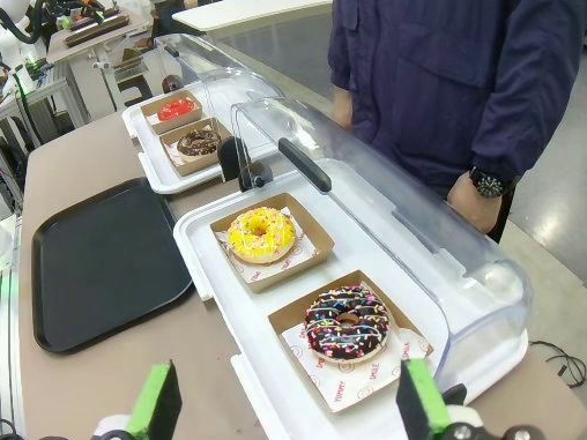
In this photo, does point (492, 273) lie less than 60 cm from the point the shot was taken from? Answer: Yes
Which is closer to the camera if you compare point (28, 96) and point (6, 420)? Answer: Point (6, 420)
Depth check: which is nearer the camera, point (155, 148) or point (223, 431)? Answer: Point (223, 431)
